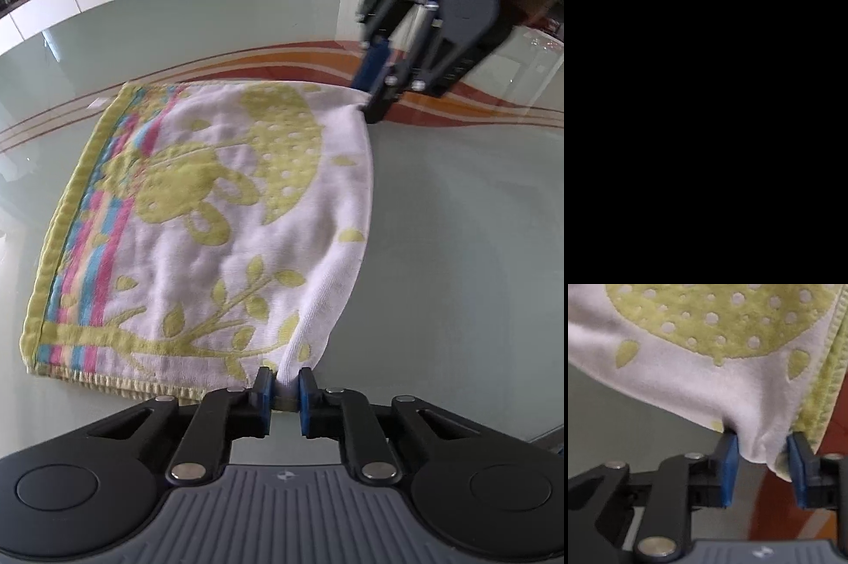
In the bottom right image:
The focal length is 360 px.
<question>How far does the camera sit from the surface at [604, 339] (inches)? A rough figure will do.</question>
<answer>6 in</answer>
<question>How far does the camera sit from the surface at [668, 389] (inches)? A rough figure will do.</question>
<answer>6 in</answer>
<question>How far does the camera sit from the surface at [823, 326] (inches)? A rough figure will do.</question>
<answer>5 in</answer>
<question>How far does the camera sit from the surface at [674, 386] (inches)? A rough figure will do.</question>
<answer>6 in</answer>
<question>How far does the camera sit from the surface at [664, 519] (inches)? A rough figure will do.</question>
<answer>3 in</answer>
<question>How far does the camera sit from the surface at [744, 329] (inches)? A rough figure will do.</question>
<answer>6 in</answer>
